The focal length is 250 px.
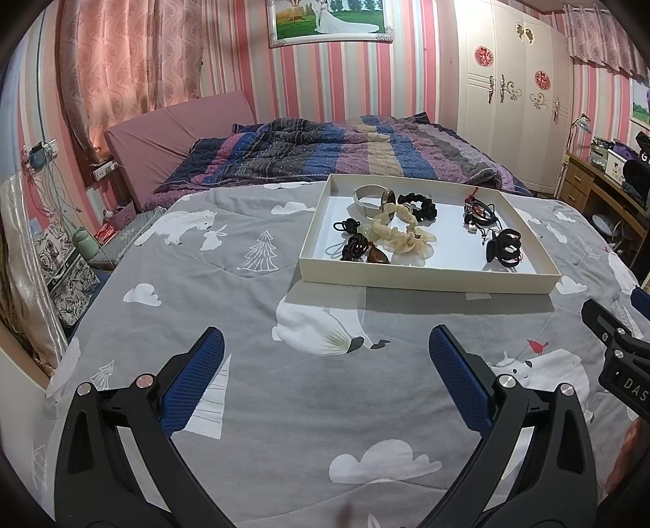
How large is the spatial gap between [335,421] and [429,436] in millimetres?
73

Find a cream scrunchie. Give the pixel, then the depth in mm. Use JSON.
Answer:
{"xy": [402, 236], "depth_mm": 283}

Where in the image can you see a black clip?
(506, 248)

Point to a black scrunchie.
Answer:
(419, 205)

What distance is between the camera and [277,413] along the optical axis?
0.17 m

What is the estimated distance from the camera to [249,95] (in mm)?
2419

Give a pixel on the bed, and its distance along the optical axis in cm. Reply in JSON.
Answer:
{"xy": [252, 309], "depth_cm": 24.8}

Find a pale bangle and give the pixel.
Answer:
[368, 199]

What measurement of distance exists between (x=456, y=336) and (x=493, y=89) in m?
2.60

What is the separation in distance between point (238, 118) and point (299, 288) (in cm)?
264.8

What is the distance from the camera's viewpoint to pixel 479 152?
1.38 metres

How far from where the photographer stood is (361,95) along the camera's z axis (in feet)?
7.68

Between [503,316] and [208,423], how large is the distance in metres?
0.30

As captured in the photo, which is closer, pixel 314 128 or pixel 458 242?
pixel 458 242

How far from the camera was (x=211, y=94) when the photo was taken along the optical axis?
1892mm

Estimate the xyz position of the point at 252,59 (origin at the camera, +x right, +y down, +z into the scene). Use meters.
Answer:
(-0.831, -2.296, 2.117)

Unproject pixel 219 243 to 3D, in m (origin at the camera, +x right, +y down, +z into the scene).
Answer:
(-0.153, -0.024, 0.342)

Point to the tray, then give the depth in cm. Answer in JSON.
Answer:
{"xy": [427, 280], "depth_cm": 24.5}

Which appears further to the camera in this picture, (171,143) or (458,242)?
(171,143)

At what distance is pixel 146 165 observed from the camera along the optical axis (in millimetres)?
1168

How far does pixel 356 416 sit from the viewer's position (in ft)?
0.53

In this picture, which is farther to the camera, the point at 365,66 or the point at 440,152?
the point at 365,66

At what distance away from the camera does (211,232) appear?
0.37m
